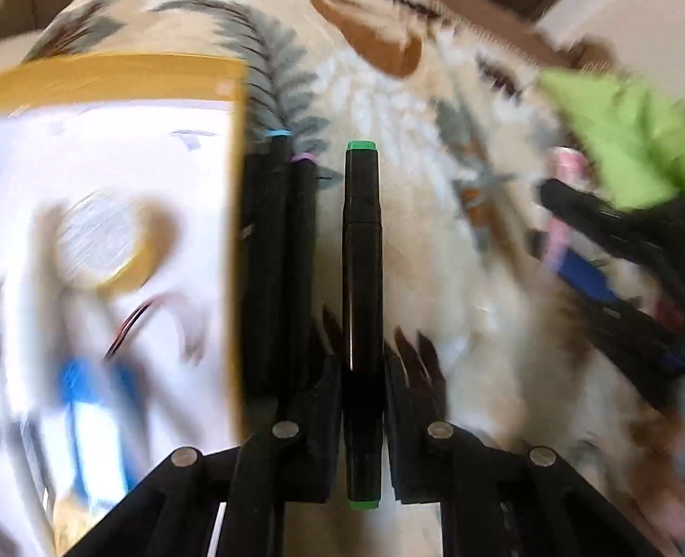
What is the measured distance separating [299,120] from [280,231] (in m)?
0.08

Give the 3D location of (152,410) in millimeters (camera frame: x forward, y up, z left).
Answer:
(121, -57, 83)

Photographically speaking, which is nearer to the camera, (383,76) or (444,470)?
(444,470)

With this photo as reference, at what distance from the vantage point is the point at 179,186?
0.15 metres

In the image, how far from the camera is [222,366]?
137 millimetres

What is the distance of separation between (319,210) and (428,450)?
0.447ft

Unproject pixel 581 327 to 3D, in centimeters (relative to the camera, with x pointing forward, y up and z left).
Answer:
(24.0, -4.4, -21.0)

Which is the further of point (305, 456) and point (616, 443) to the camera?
point (616, 443)

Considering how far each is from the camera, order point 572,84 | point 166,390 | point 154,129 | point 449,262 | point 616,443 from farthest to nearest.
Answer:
point 572,84 → point 616,443 → point 449,262 → point 154,129 → point 166,390

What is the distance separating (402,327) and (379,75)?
7.14 inches

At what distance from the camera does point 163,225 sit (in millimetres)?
142

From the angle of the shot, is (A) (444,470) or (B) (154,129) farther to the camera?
(B) (154,129)

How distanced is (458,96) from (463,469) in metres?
0.27

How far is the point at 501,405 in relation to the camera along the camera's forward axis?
18.5 cm

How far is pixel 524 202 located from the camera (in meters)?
0.25

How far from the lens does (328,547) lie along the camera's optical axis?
5.20 inches

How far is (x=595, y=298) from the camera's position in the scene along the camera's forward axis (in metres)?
0.14

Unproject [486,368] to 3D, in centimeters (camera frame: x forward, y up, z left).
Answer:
(18.6, -5.5, -8.7)

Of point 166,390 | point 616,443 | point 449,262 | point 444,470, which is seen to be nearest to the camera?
point 444,470

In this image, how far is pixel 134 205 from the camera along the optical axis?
0.14 metres

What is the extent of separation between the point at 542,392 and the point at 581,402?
60mm

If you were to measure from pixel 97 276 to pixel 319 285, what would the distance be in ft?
0.34

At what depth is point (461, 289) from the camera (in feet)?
0.63
